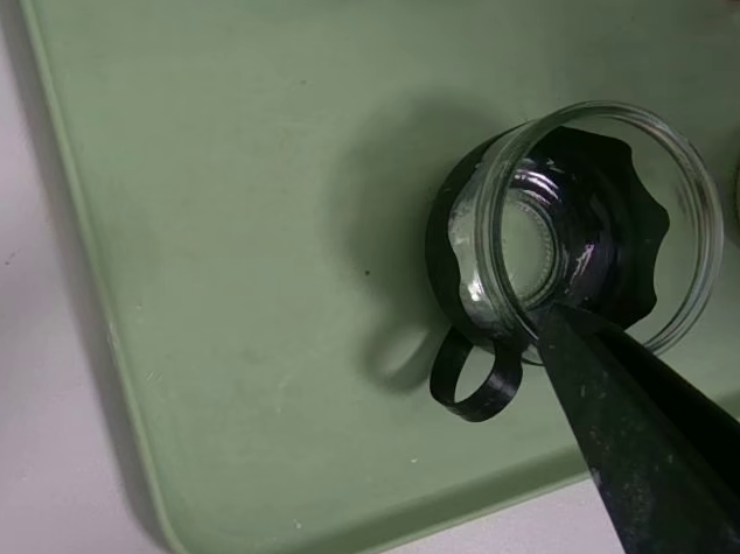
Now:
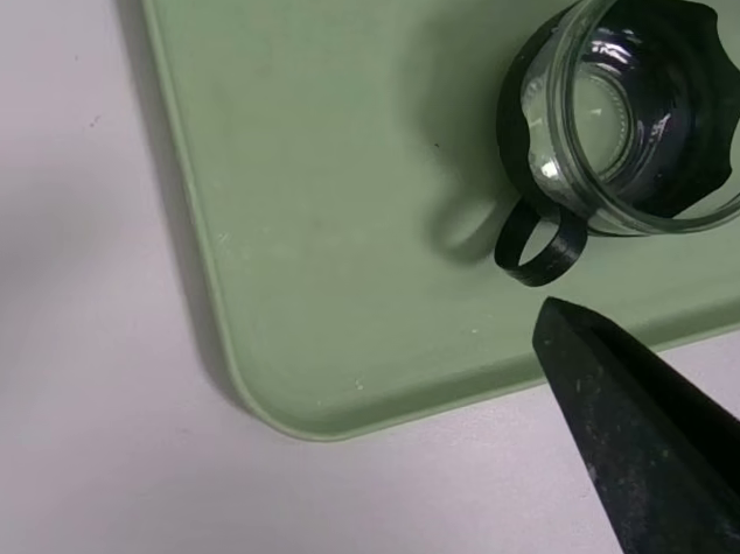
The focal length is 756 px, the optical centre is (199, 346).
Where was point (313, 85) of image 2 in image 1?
[239, 215]
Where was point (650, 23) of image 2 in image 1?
[574, 158]
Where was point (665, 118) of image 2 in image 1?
[589, 248]
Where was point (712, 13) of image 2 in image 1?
[627, 148]
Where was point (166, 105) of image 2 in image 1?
[85, 239]
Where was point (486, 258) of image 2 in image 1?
[421, 386]
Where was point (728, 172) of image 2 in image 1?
[653, 301]
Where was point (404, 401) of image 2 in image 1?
[343, 539]
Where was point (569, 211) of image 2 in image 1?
[500, 342]
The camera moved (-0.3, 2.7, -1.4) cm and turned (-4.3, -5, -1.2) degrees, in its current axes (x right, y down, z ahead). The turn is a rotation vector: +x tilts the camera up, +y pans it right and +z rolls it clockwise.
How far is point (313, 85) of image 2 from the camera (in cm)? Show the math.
In image 1: (239, 215)
Lens distortion: small
Corrected for the turn = (239, 215) rotated by (4.3, 5, 1.2) degrees = (310, 156)
Parallax in y = 156 − 85 = 71 px
Pixels from centre = 156 − 346 = -190 px
Depth = (focal length × move down − pixels from centre × move ahead) / parallax = (756 × 2.7 − (-190) × (-1.4)) / 71 = (2041.2 − 266) / 71 = 1775.2 / 71 = 25.0 cm
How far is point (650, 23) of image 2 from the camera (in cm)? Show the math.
In image 1: (574, 158)
Lens distortion: small
Corrected for the turn = (574, 158) rotated by (4.3, 5, 1.2) degrees = (675, 95)
Parallax in y = 95 − 23 = 72 px
Pixels from centre = 95 − 346 = -251 px
Depth = (focal length × move down − pixels from centre × move ahead) / parallax = (756 × 2.7 − (-251) × (-1.4)) / 72 = (2041.2 − 351.4) / 72 = 1689.8 / 72 = 23.5 cm
